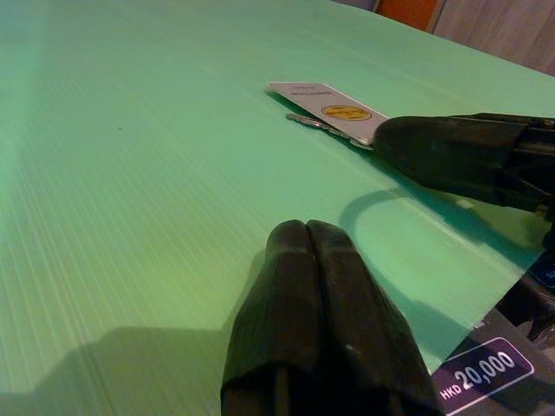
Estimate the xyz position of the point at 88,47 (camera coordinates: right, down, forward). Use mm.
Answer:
(-139, -117, 252)

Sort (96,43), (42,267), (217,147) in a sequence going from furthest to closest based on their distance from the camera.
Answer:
(96,43)
(217,147)
(42,267)

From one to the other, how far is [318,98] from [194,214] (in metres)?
0.128

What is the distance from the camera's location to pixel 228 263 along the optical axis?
114 mm

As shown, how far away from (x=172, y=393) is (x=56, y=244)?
2.53 inches

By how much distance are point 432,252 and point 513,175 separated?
0.040 meters

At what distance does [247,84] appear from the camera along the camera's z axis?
231mm

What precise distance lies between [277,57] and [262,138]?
13.5 centimetres

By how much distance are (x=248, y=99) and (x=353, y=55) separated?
0.161m

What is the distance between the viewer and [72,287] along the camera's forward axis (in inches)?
3.97

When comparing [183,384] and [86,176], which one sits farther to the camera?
[86,176]

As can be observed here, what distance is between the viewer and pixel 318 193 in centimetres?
14.9

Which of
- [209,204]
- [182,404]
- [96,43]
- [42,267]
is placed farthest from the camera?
[96,43]

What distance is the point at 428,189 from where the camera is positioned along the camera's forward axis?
0.161m

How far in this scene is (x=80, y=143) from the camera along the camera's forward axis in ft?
0.519

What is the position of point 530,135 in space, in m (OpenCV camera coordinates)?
(0.089, -0.026, 0.124)

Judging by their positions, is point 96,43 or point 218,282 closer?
point 218,282

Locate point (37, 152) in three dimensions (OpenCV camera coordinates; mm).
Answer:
(-105, -24, 149)

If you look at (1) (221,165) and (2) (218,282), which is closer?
(2) (218,282)

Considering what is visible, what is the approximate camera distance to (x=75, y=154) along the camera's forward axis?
152 mm

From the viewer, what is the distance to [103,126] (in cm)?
17.1

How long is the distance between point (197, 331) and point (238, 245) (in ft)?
0.112

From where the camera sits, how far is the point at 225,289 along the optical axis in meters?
0.106
